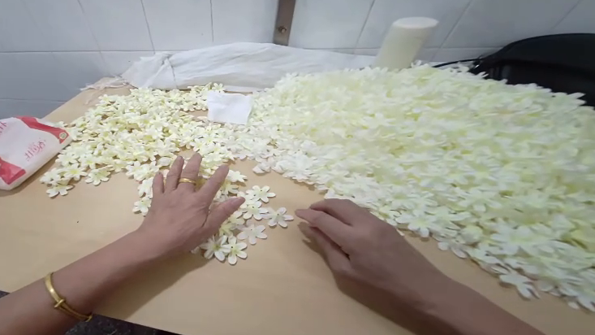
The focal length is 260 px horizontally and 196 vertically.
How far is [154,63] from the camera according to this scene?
1.587ft

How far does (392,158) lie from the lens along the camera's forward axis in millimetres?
370

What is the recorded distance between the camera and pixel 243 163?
1.265ft

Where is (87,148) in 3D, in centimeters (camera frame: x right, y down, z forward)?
(-32.4, -3.7, 32.4)

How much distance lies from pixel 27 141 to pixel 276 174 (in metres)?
0.37

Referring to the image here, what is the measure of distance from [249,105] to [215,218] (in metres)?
0.28

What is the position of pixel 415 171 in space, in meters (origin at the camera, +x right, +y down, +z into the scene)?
(0.126, 0.005, 0.359)

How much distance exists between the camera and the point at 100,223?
0.838 ft

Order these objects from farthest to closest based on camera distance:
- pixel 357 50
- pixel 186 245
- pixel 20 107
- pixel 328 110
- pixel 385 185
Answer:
pixel 20 107 → pixel 357 50 → pixel 328 110 → pixel 385 185 → pixel 186 245

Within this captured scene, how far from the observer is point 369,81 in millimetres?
412

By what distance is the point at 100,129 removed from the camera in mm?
349

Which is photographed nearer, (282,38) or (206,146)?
(206,146)

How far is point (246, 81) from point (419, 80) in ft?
0.98

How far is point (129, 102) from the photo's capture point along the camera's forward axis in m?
0.42

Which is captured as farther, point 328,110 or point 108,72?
point 108,72

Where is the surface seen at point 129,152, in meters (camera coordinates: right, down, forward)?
(-0.244, -0.027, 0.327)

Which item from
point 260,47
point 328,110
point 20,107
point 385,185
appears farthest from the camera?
point 20,107

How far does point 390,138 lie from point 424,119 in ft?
0.15

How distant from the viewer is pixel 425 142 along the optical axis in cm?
36.4

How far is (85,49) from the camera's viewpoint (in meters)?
0.50

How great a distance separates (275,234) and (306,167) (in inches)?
4.95

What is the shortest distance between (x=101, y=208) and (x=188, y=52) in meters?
0.47
